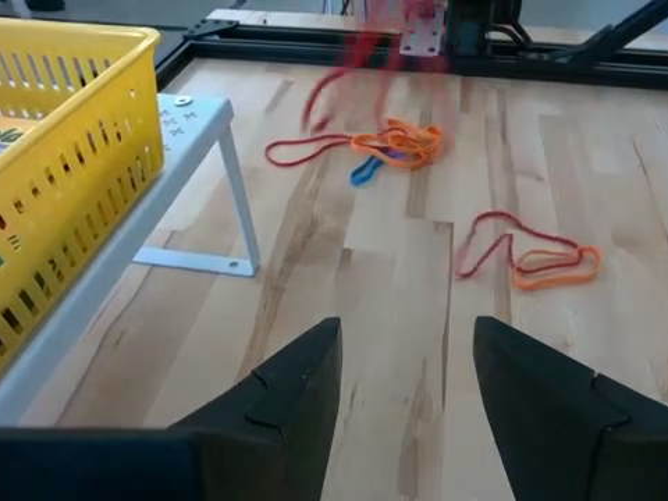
The z-distance from the camera to the spot at (526, 269) is 13.3 inches.
The z-distance from the camera to the spot at (45, 167) is 5.5 inches.
The depth of the spot at (162, 242) exceeds that of the spot at (248, 213) by 2.6 inches.
The distance between the lens and the spot at (302, 443) is 2.7 inches.
The estimated depth of the spot at (80, 352) from the camera is 12.3 inches.
The distance of the spot at (45, 167) from the spot at (526, 269) is about 12.2 inches.
The vector from the spot at (302, 443) to the spot at (56, 400) has a length of 11.2 inches.
The depth of the spot at (56, 400) is 11.5 inches.
